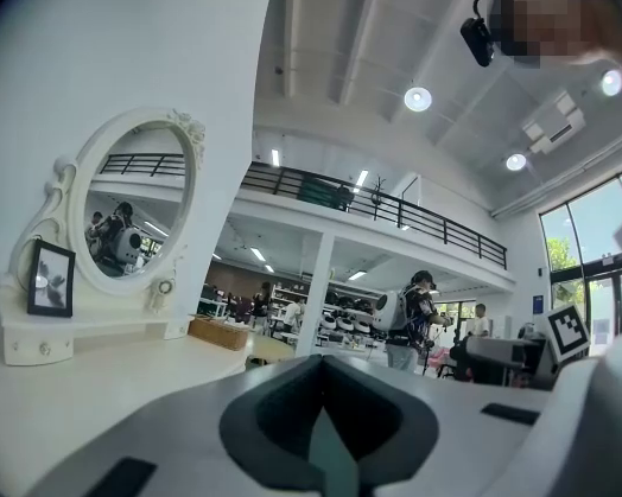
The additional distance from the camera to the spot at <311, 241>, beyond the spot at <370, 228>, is 0.73 meters.
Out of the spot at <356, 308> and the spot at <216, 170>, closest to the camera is the spot at <216, 170>.
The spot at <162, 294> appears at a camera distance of 0.58 meters.
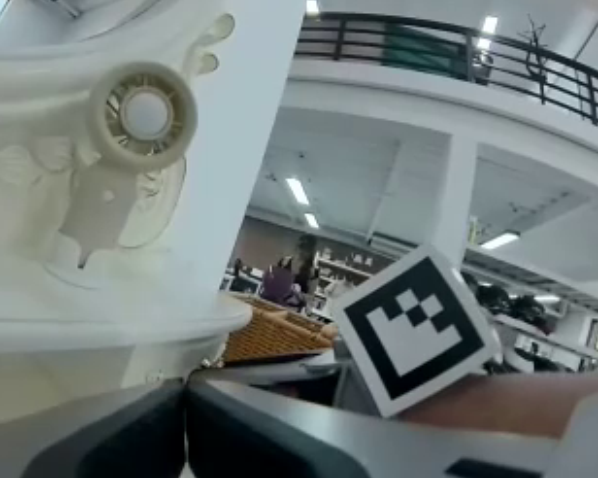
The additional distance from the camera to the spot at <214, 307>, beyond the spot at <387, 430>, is 0.18 meters.
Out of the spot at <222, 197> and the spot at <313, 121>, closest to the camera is the spot at <222, 197>.
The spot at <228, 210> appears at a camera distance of 0.55 meters.
